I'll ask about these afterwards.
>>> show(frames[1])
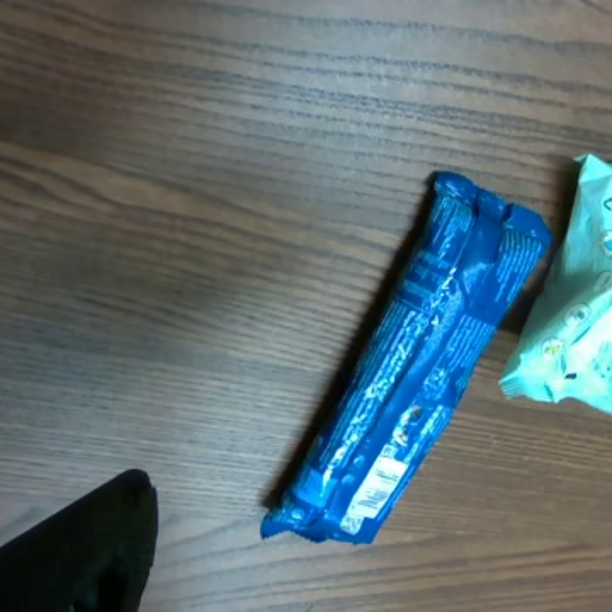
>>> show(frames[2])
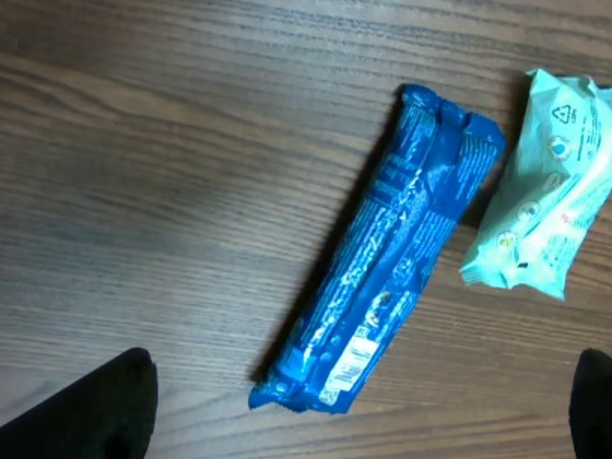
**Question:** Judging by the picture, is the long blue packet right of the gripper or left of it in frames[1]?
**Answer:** Right

